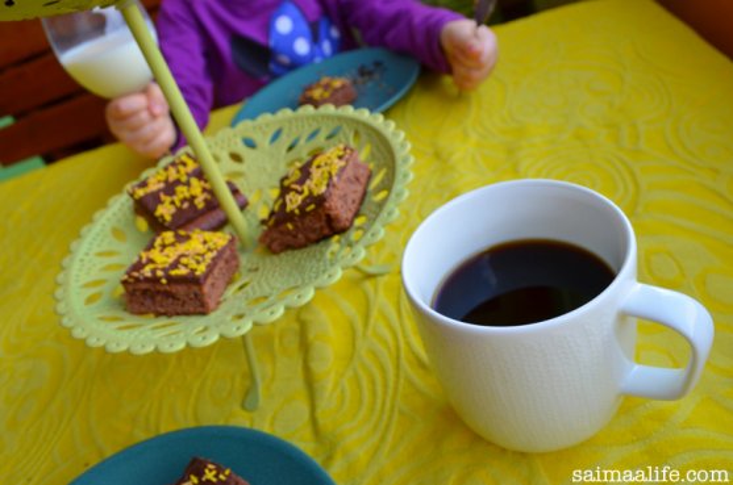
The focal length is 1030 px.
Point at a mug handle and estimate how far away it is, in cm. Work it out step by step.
Position in the image: (678, 322)
Edges: (666, 398), (670, 291)
Apparent span = sqrt((670 - 666)^2 + (398 - 291)^2) = 107 px
Physical span: about 4.1 cm
Distance from the camera = focal length * physical span / apparent span = 1030 * 4.1 / 107 = 39.5 cm
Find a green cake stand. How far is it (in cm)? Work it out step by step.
Position in the image: (258, 264)
Edges: (71, 333), (405, 141)
Apparent span = sqrt((405 - 71)^2 + (333 - 141)^2) = 385 px
Physical span: about 19.9 cm
Distance from the camera = focal length * physical span / apparent span = 1030 * 19.9 / 385 = 53.2 cm
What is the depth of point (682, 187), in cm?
55.0
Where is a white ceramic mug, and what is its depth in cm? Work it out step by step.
Position in the image: (557, 350)
Edges: (428, 218), (678, 397)
Apparent span = sqrt((678 - 428)^2 + (397 - 218)^2) = 307 px
Physical span: about 12.2 cm
Distance from the camera = focal length * physical span / apparent span = 1030 * 12.2 / 307 = 40.9 cm
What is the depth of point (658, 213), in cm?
54.1
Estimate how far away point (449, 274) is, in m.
0.46
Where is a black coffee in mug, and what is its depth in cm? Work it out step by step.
Position in the image: (523, 283)
Edges: (433, 299), (609, 268)
Apparent span = sqrt((609 - 433)^2 + (299 - 268)^2) = 179 px
Physical span: about 7.6 cm
Distance from the camera = focal length * physical span / apparent span = 1030 * 7.6 / 179 = 43.7 cm
